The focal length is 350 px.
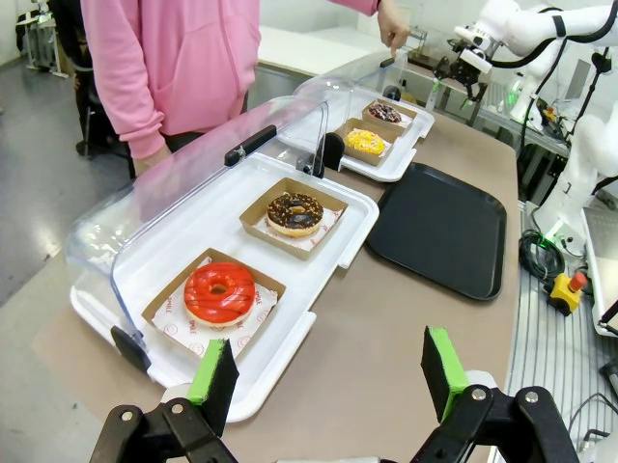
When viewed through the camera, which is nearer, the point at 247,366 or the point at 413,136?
the point at 247,366

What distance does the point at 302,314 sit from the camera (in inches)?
17.29

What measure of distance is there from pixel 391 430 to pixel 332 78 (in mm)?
577

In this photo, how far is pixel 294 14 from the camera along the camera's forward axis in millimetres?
1946

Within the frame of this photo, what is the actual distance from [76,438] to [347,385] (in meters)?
1.16

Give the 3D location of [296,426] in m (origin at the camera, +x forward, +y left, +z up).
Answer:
(0.359, 0.022, -0.200)

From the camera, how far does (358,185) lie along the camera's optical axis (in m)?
0.69

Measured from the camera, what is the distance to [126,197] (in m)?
0.31

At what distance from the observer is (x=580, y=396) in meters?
0.53

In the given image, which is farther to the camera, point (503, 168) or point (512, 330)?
point (503, 168)

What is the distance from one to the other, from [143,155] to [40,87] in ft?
13.74

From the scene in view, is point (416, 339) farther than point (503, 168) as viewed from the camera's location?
No

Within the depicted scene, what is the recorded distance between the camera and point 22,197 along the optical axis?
172.2 cm

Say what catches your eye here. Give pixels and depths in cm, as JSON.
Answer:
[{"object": "red donut", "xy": [219, 292], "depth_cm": 42.9}, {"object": "large black tray", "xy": [440, 225], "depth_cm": 63.9}]

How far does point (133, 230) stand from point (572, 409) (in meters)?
0.79

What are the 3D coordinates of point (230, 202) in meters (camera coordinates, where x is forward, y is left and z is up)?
(0.599, 0.152, 0.084)

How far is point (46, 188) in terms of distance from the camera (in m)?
1.80

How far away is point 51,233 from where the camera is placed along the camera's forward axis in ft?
5.17
